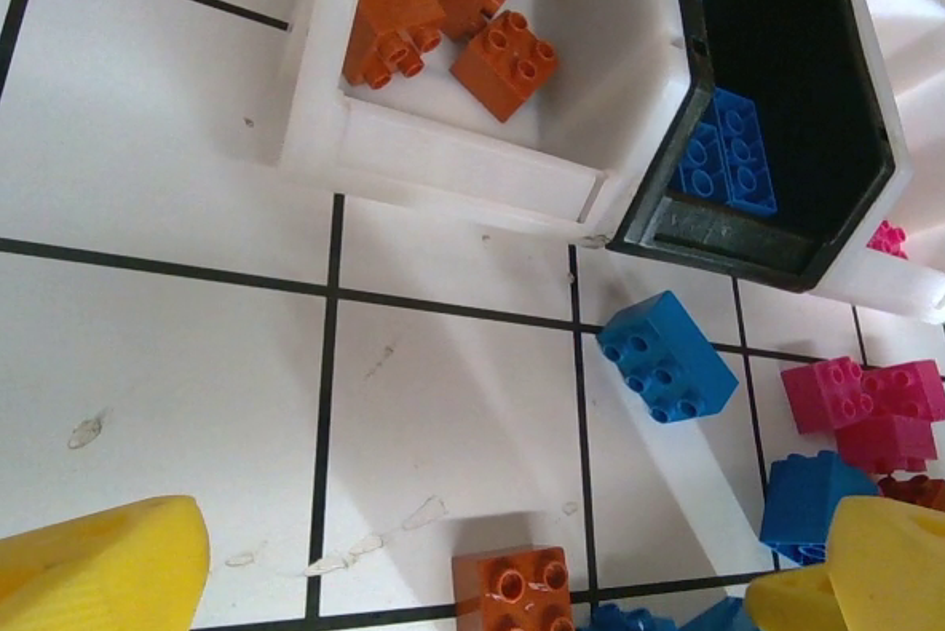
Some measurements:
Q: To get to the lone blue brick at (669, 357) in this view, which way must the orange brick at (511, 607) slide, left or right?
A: right
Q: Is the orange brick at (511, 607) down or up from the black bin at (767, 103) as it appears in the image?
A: down
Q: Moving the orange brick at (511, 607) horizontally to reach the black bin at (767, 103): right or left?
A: right
